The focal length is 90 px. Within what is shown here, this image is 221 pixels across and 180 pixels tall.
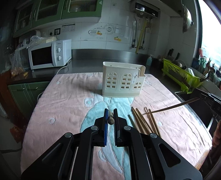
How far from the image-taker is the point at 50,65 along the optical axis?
0.632 metres

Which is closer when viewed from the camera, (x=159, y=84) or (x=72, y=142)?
(x=72, y=142)

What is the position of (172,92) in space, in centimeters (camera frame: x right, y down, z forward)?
(46.8, 2.5, 52.9)

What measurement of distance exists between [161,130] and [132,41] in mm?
1130

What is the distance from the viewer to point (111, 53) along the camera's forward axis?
3.459ft

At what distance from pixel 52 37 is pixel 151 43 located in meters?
1.298

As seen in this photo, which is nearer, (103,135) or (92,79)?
(103,135)

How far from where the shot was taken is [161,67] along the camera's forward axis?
94.9cm

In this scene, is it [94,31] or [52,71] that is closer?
[52,71]

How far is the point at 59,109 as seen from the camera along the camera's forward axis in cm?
28.0

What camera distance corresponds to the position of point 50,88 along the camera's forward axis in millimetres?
385

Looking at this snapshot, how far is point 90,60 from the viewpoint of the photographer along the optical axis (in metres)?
0.919

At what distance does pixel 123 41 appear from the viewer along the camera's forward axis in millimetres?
1009

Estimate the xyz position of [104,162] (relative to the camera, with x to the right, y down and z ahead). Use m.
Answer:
(-0.016, 0.188, 0.160)

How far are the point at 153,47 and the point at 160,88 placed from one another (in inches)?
32.04

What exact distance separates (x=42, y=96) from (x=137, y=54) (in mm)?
1213

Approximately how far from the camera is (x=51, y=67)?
0.663 metres
